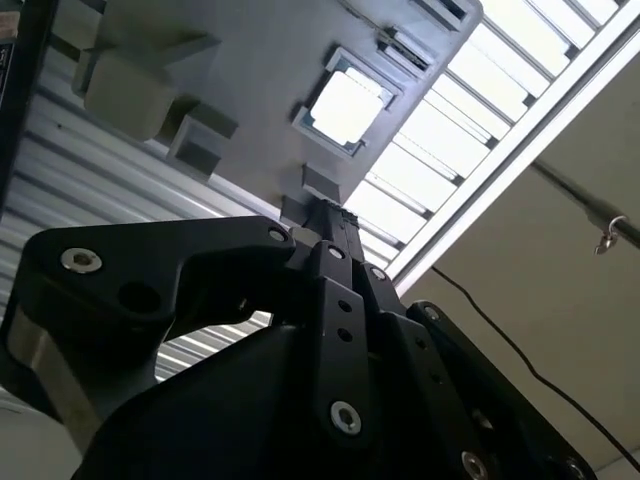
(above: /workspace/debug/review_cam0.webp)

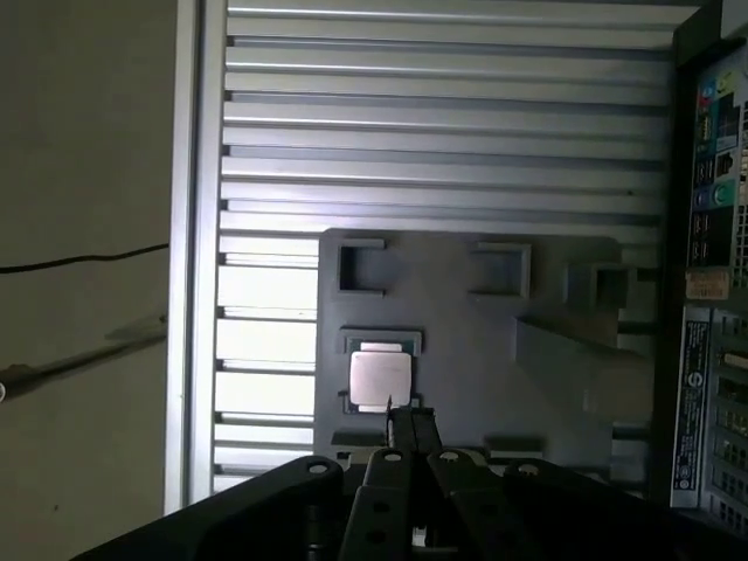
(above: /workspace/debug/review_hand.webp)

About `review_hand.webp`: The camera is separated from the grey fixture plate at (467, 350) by 334 millimeters.
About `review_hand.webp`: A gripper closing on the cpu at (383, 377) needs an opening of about 44 millimeters.
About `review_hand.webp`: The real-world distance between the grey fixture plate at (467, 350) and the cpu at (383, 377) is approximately 66 millimeters.
